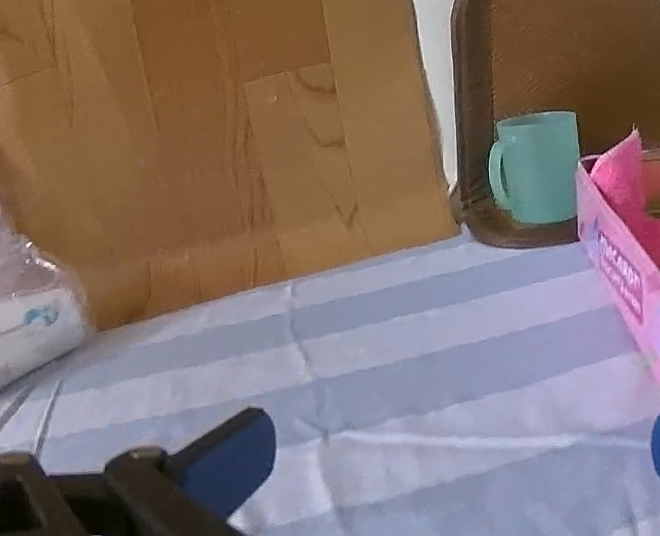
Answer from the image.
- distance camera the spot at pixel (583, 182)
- 47.0 centimeters
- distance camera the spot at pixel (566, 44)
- 55.9 centimeters
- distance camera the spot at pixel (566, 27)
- 55.2 centimeters
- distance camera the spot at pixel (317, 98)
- 58.3 centimeters
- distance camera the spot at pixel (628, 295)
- 35.7 centimeters
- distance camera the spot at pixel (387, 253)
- 64.8 centimeters
